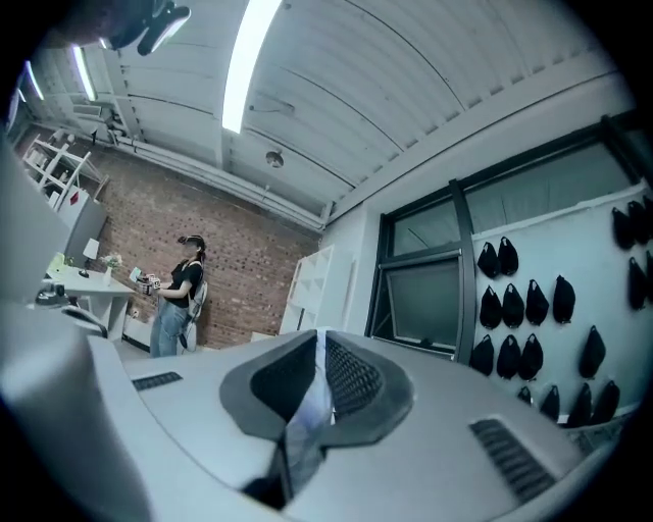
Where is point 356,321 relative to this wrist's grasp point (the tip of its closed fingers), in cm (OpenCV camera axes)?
(34.9, 59.7, 134.4)

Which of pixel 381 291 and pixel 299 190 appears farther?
pixel 299 190

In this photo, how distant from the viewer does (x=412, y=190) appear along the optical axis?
143.5 cm

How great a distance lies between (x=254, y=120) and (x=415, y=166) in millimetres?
1784

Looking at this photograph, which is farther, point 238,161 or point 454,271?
point 238,161

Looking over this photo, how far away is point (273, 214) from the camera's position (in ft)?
8.087

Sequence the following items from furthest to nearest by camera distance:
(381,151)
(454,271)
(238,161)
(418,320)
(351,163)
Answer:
1. (238,161)
2. (351,163)
3. (381,151)
4. (418,320)
5. (454,271)

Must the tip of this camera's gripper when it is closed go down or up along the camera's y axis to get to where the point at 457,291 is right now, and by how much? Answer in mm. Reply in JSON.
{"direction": "down", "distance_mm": 229}

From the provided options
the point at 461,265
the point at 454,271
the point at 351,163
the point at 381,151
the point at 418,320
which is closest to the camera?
the point at 461,265

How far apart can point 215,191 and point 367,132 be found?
2.273 metres

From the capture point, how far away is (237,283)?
2.018 meters

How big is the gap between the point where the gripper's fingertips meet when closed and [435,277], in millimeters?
1517

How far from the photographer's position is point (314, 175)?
200.1cm

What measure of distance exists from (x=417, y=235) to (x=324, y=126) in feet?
5.024

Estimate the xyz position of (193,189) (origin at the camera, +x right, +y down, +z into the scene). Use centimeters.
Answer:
(-198.6, -104.1, 185.7)

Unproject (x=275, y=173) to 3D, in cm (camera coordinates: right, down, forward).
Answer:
(-68.7, -123.2, 208.7)

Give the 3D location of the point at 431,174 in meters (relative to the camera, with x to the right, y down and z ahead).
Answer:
(1.035, -0.778, 1.189)

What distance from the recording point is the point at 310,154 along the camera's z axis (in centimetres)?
167.3

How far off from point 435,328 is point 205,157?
3.661 metres

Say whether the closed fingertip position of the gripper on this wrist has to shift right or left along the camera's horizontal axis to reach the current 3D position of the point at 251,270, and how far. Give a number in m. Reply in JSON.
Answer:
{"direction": "left", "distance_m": 1.032}

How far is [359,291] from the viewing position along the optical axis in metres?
1.532

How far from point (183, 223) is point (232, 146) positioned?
4.230ft

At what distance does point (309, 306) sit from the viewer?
4.973 ft

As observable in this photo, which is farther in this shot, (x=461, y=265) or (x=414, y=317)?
(x=414, y=317)

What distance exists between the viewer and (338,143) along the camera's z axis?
1.458 metres

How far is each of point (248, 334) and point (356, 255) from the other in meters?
1.850

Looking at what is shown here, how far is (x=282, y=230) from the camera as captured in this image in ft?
8.157
